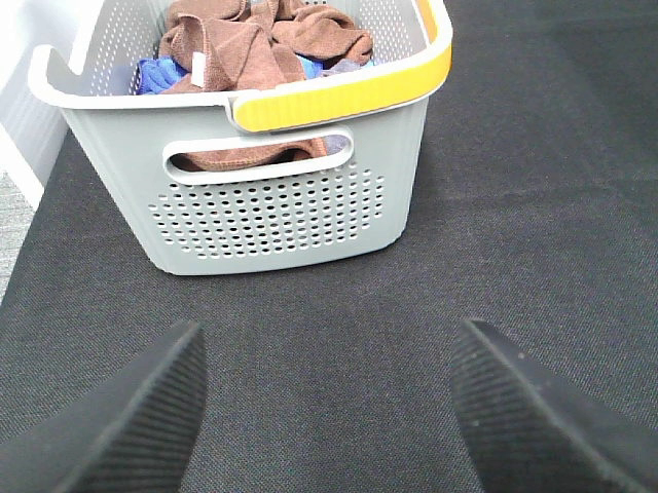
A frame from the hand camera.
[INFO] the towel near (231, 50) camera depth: 48 centimeters
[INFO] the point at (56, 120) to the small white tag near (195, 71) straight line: 29 centimeters
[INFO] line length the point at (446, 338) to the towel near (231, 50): 32 centimeters
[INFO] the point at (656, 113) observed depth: 55 centimeters
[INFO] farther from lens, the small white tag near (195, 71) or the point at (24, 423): the small white tag near (195, 71)
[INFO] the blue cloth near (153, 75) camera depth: 50 centimeters
